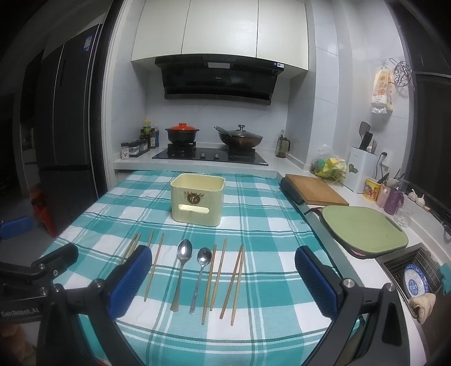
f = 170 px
what's the camera-frame offset from the wooden board at 313,189 to the green cutting board at 365,229 (left/right, up/down, forward/back)?

Right 3.0 inches, down 5.4 inches, back 10.4 inches.

Which side of the image would the wooden board at 313,189 move toward on its way to the cream utensil holder at 196,194, the left or the right?

Left.

Compared with 10 inches, is the cream utensil holder at 196,194 wider? True or false?

False.

The spot occupied by the cream utensil holder at 196,194 is where the large spoon at 185,247 needs to end up; what move in the camera's left/right, up/down and forward/back directions gets it there?

Right 0.7 inches, up 5.2 inches, forward 3.2 inches.

